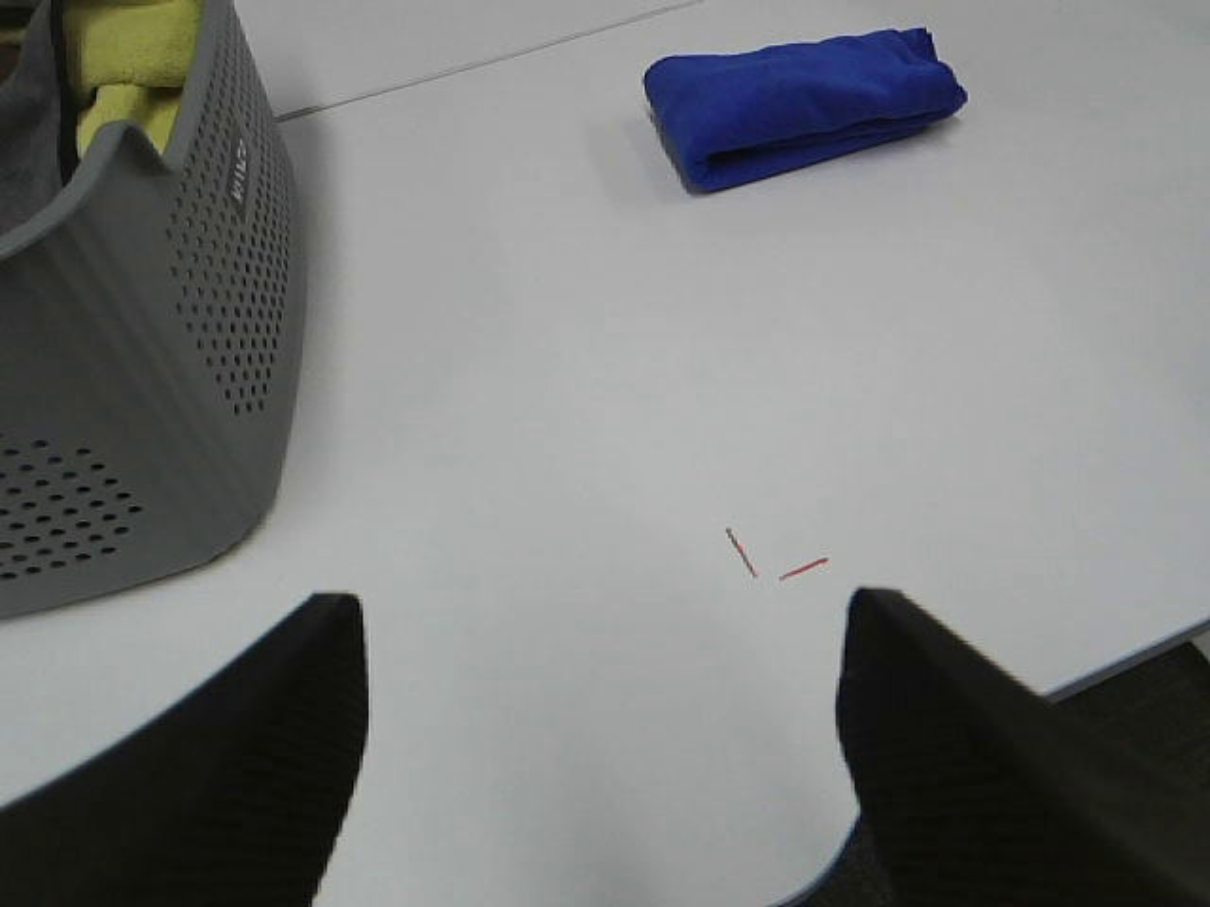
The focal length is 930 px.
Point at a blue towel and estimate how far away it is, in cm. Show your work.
Position in the image: (804, 104)
Endpoints: (658, 132), (941, 62)
Apparent size = sqrt((941 - 658)^2 + (132 - 62)^2) = 292 px
True size: about 17.1 cm
Depth = focal length * true size / apparent size = 930 * 17.1 / 292 = 54.5 cm
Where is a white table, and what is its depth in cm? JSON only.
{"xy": [570, 378], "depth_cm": 49.2}
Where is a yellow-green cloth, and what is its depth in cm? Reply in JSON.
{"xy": [131, 57], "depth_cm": 46.2}
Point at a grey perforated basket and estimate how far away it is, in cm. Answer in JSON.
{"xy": [142, 361], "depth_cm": 34.0}
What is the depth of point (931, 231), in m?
0.540
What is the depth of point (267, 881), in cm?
8.9
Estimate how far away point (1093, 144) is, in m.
0.577
